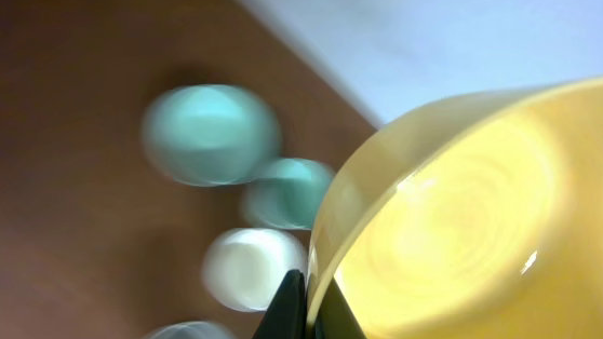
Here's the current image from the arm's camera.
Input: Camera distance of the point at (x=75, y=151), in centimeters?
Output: 38.4
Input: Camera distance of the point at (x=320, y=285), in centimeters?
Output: 7.4
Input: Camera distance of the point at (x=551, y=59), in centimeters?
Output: 35.7
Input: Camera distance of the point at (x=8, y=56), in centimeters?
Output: 38.3
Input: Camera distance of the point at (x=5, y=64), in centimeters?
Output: 38.0
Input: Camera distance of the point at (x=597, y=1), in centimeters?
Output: 30.3
